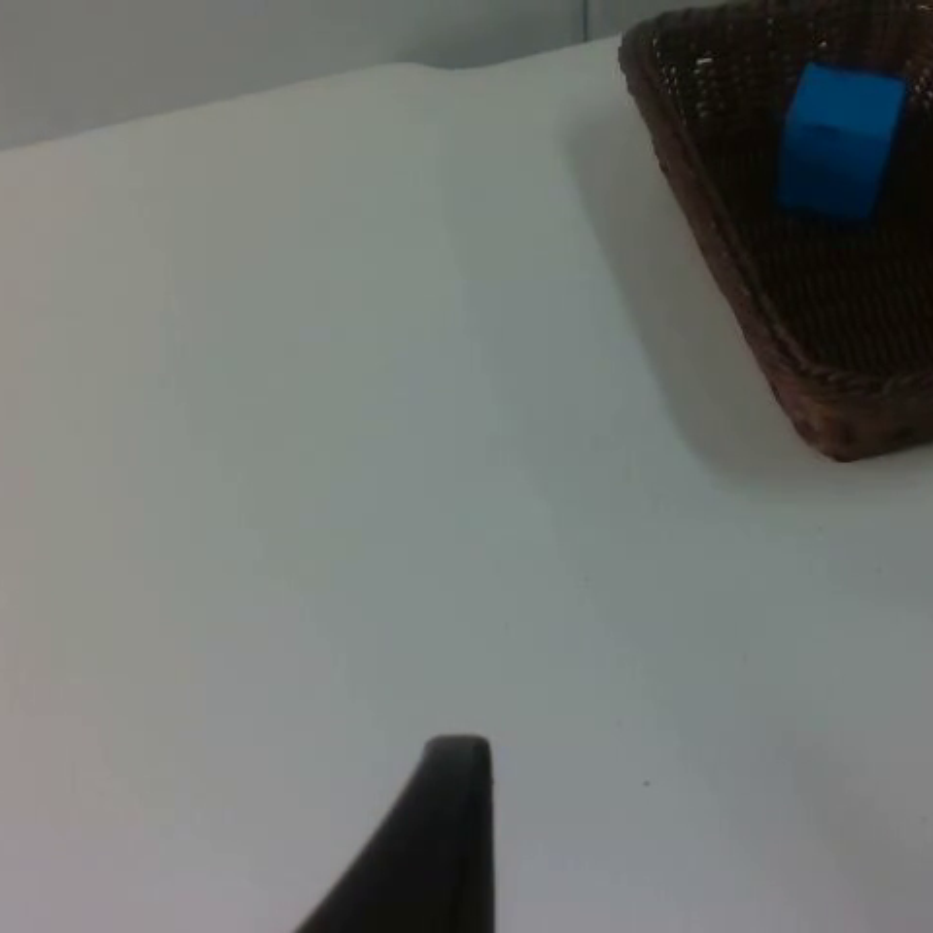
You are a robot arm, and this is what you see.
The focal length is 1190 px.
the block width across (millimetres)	50
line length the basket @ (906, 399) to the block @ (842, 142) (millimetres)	168
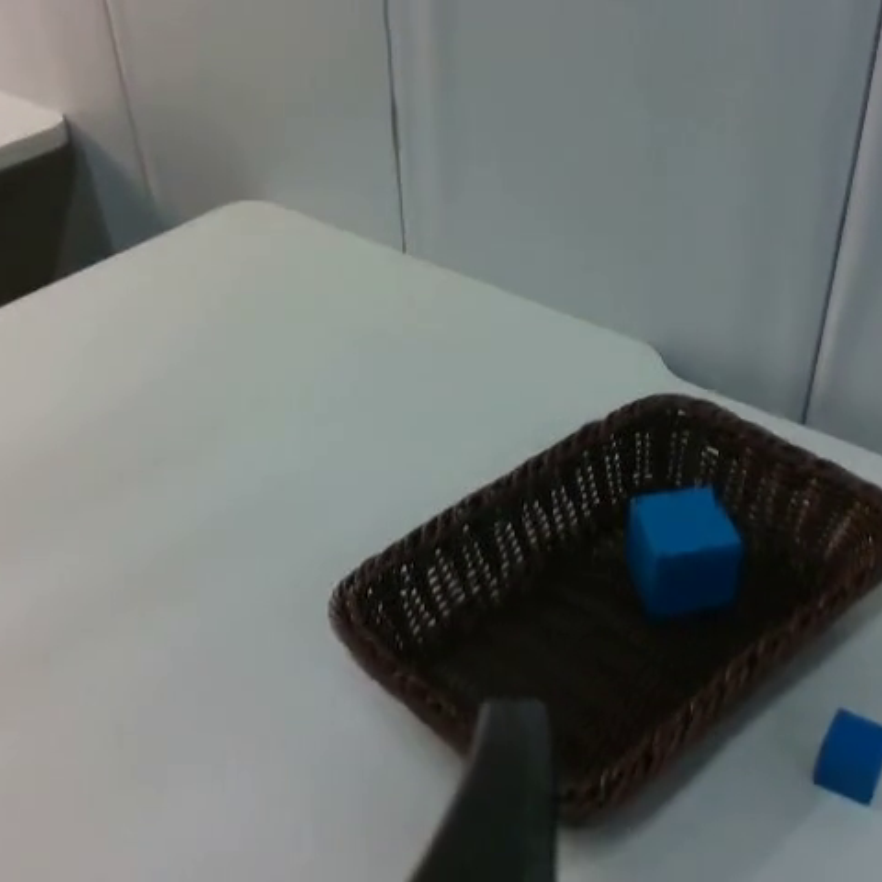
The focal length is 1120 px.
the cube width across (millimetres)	68
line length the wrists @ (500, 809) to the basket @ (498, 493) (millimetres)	556
